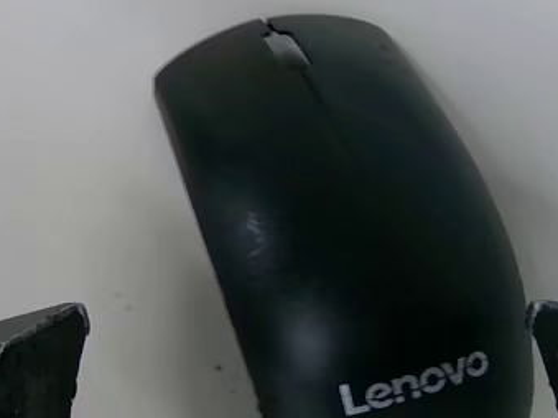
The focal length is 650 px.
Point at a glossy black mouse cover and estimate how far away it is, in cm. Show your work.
Position in the image: (354, 234)
Edge pixels: (230, 312), (501, 224)
Span in the image = √((501 − 230)² + (312 − 224)²) = 285 px
True span ≈ 5.3 cm
Distance = focal length × true span / span in the image = 650 × 5.3 / 285 = 12.1 cm
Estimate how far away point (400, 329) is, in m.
0.106
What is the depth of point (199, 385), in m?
0.126
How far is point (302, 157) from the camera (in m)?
0.120
